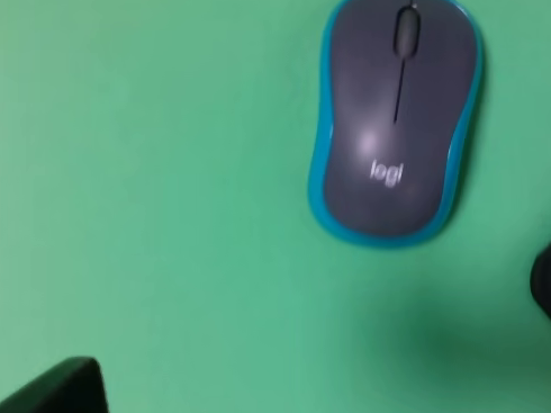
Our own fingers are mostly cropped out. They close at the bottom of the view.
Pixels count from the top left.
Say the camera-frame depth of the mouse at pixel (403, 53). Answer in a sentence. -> Looking through the camera, the mouse is about 24.1 cm away.
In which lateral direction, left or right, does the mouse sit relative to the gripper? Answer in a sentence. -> The side of the gripper that the mouse is on is the right.
